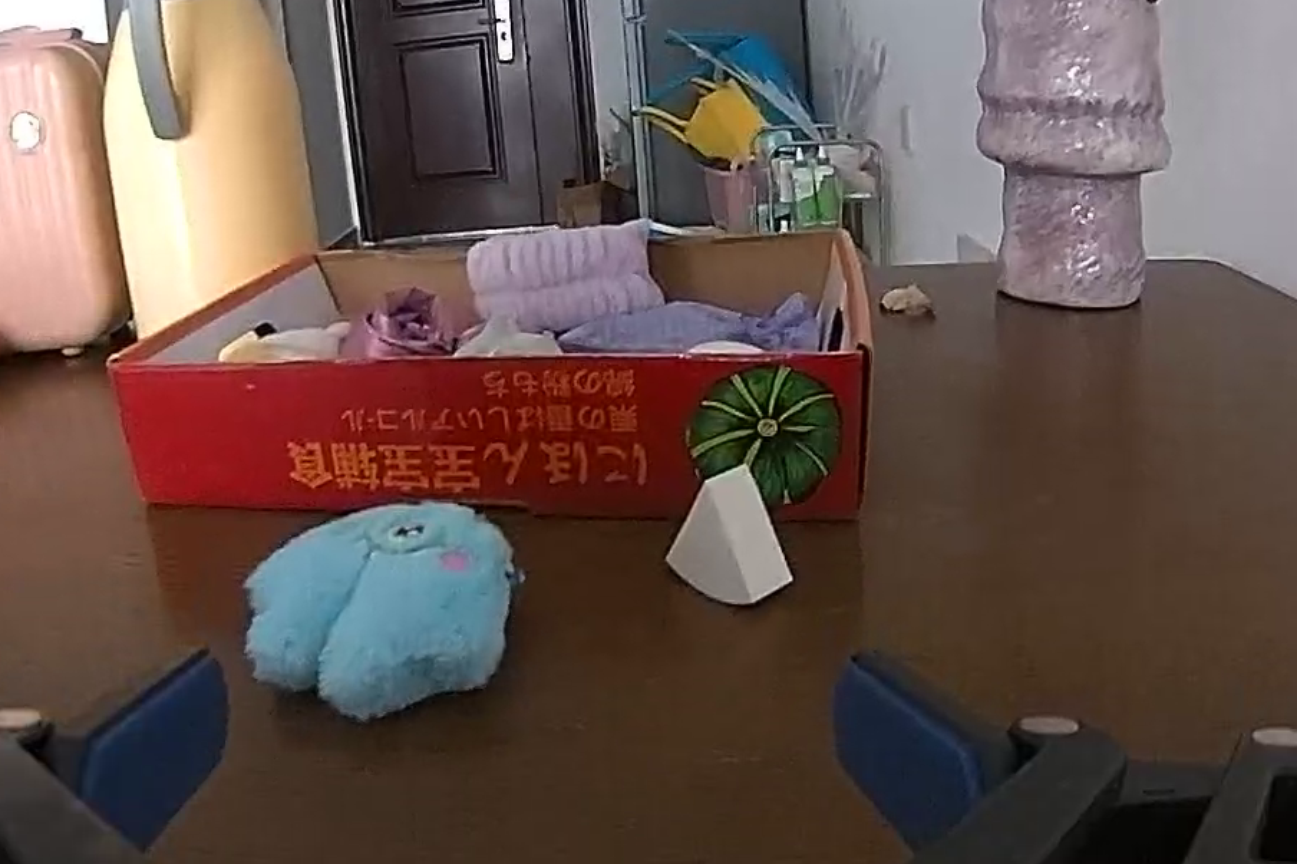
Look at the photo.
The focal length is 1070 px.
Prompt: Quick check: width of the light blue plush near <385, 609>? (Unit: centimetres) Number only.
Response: 8.6

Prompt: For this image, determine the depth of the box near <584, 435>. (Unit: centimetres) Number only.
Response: 40.4

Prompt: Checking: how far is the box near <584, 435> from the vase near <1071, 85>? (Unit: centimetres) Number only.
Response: 41.7

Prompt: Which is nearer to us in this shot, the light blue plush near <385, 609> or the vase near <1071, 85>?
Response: light blue plush

